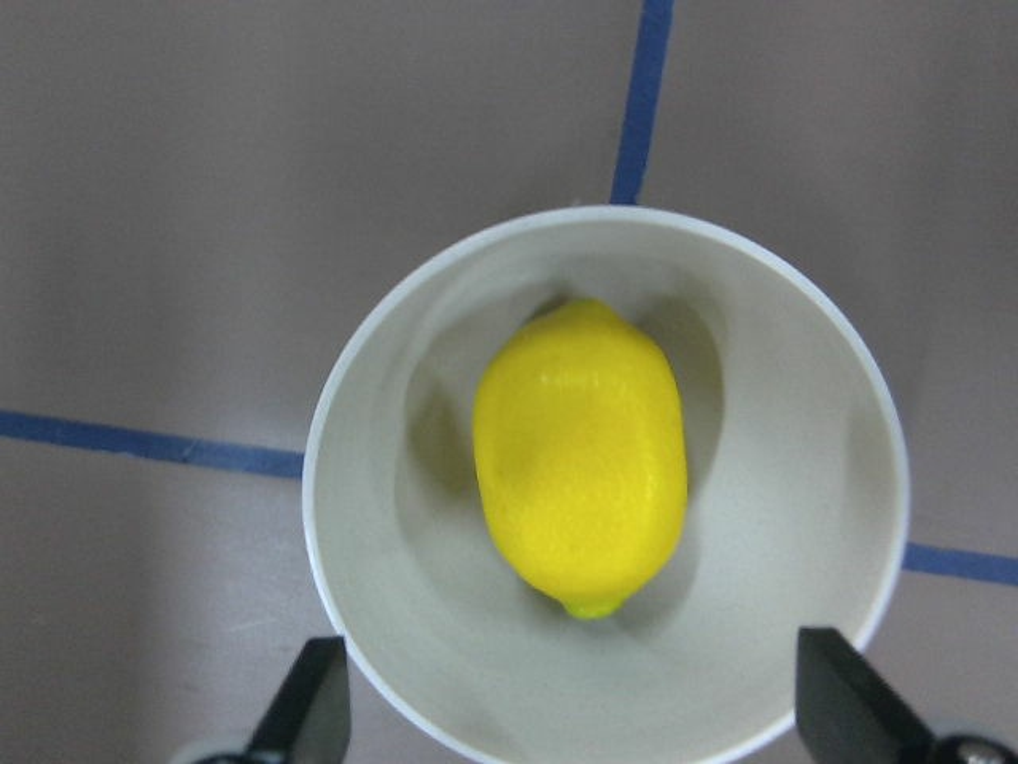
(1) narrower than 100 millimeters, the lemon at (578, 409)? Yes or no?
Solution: yes
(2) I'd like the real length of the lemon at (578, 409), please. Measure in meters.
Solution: 0.094 meters
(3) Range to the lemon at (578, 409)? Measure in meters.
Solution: 0.195 meters
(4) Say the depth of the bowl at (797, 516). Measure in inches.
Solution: 8.5 inches
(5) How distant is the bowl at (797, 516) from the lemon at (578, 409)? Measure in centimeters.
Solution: 7.6 centimeters
